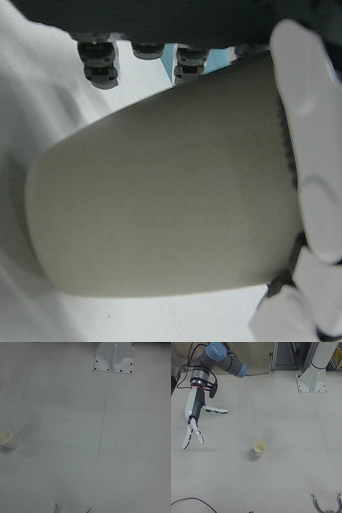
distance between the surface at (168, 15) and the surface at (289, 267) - 63 mm
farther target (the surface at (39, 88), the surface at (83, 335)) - the surface at (39, 88)
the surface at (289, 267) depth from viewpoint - 104 mm
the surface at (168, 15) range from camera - 87 mm
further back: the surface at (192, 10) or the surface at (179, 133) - the surface at (179, 133)
